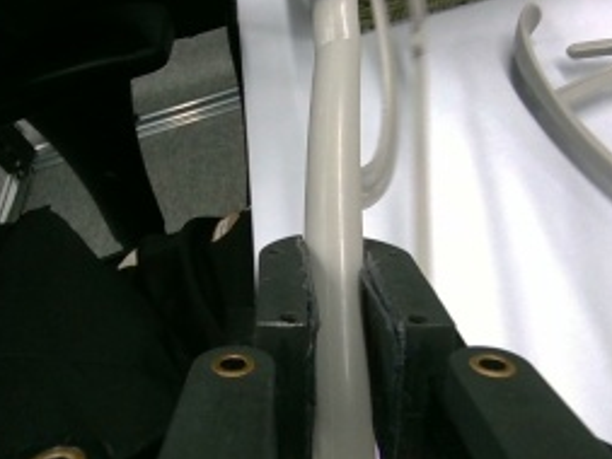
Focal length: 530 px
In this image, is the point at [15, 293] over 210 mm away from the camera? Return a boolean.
true
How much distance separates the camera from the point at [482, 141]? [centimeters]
Estimated at 29.2 cm.
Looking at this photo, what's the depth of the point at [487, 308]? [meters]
Estimated at 0.233 m.
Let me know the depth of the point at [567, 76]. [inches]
The point at [567, 76] sits about 12.1 in away.
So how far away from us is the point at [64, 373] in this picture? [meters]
It's about 0.293 m away.
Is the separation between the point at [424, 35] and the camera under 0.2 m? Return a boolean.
false
